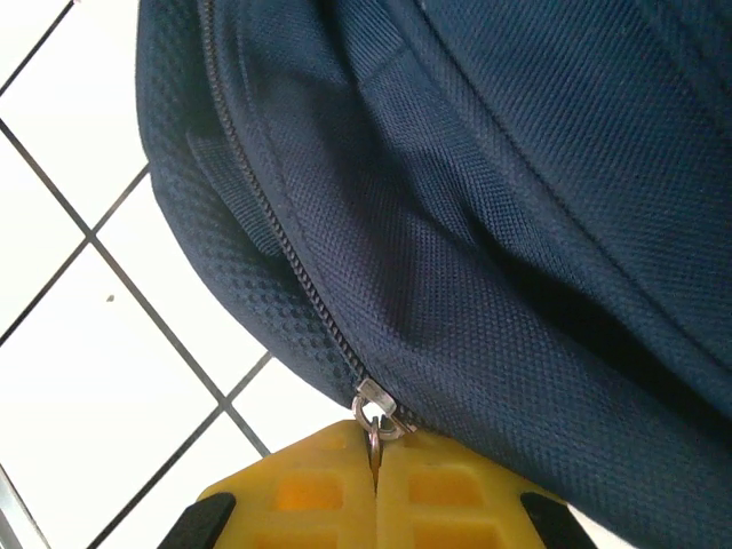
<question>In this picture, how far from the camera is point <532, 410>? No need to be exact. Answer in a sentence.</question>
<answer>From where the picture was taken, point <532, 410> is about 8 cm away.</answer>
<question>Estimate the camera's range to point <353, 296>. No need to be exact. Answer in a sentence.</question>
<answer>From the viewpoint of this photo, point <353, 296> is 9 cm away.</answer>
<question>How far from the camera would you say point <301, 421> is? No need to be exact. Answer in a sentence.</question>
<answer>The camera sees point <301, 421> at a depth of 16 cm.</answer>
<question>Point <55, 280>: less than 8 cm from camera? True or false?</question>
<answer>False.</answer>
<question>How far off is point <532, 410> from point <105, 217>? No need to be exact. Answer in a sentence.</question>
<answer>From point <105, 217> to point <532, 410> it is 19 cm.</answer>
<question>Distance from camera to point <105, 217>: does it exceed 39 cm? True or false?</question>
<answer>False.</answer>
